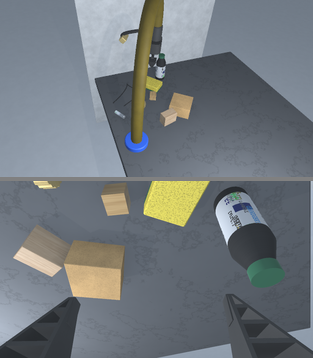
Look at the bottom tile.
the cube at x=116, y=199 depth value ... 24.5 centimeters
the bottle at x=248, y=237 depth ... 20.0 centimeters
the box at x=95, y=270 range from camera ... 30.5 centimeters
